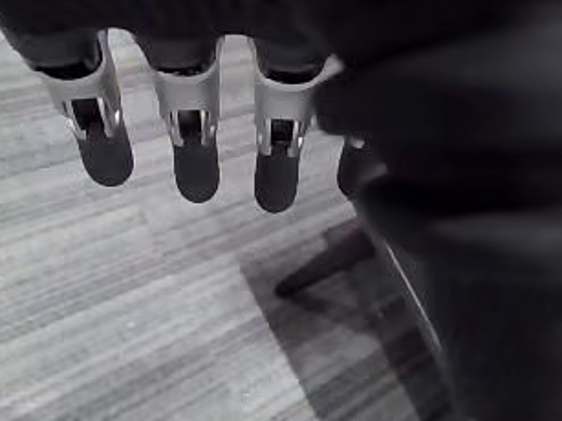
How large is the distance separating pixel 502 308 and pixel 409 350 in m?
0.79

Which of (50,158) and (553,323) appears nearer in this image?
(553,323)

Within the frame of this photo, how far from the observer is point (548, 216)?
0.04 meters

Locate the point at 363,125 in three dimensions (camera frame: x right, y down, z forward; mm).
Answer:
(8, -8, 56)

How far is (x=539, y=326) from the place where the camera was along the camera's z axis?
4.9cm

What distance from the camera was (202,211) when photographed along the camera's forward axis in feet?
2.35

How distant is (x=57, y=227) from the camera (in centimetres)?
62.5

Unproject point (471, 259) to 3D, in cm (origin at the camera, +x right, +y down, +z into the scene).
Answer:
(1.7, 0.4, 4.9)

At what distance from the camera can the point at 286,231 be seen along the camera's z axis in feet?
2.52

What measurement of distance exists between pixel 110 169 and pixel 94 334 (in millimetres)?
475

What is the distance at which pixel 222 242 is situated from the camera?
2.347 ft

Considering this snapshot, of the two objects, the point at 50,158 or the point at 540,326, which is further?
the point at 50,158

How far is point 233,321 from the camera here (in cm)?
68.3

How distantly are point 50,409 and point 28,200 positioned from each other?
0.23 metres

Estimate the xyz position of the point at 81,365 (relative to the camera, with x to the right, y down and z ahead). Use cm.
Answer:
(-21.8, 17.0, 58.1)

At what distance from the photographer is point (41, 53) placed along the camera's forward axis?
11.1 centimetres

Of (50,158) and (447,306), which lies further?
(50,158)

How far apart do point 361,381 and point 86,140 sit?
2.156 ft

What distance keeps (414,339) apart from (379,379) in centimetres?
9.1

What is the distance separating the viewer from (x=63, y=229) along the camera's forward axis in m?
0.63

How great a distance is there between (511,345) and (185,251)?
65.2 centimetres
